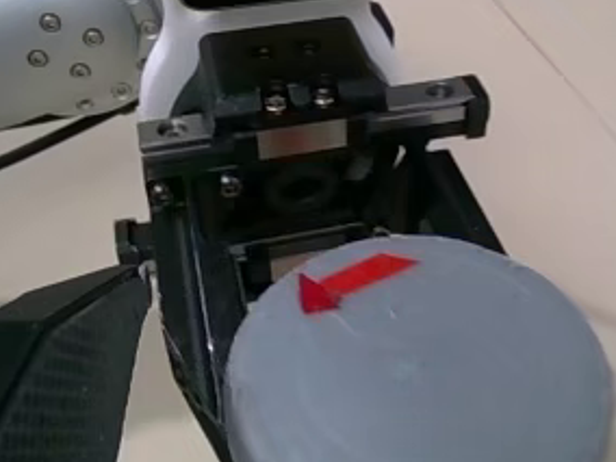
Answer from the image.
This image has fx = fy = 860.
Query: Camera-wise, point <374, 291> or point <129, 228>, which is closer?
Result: Point <374, 291> is closest.
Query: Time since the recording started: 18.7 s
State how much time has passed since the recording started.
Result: 18.7 seconds
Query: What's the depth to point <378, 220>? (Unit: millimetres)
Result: It's roughly 201 mm from the lens.
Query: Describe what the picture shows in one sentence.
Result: A black robotic gripper is next to a round grey object with a red arrow-like marking on top, above a pale surface.
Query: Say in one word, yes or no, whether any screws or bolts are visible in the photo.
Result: Yes
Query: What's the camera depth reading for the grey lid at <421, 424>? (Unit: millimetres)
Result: Somewhere near 95 mm.
